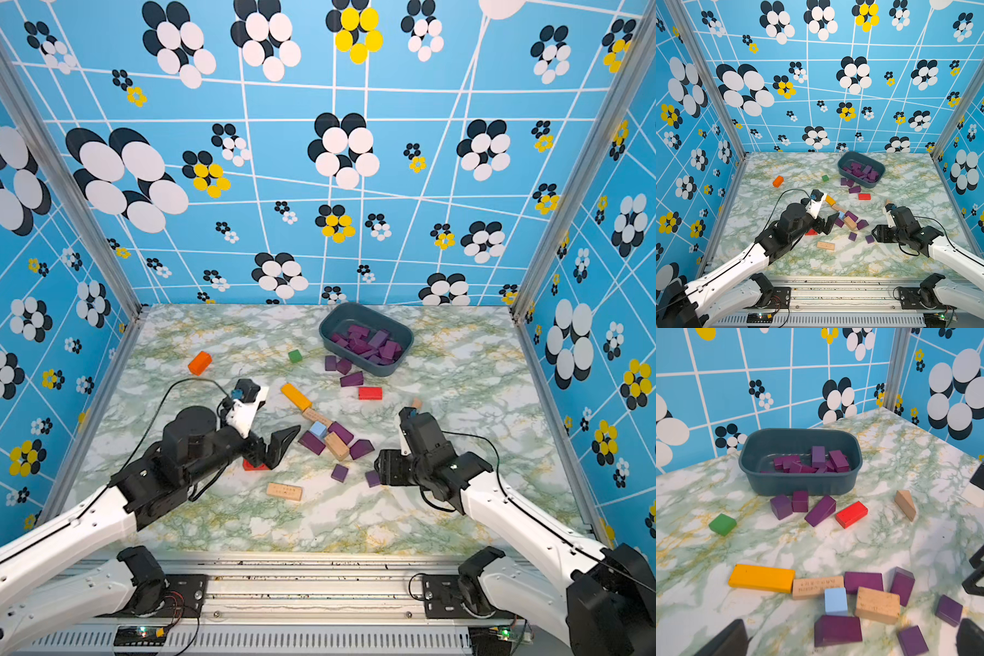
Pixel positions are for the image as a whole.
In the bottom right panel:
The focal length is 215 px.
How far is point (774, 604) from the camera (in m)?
0.312
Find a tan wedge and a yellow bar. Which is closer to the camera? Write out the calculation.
Tan wedge: pixel (905, 504), depth: about 44.3 cm
Yellow bar: pixel (761, 577), depth: about 32.0 cm
Compare the depths: 32.0 < 44.3
Answer: yellow bar
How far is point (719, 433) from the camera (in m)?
0.509
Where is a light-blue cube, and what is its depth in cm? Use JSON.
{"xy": [836, 600], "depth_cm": 29.4}
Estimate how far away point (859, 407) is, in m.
0.778
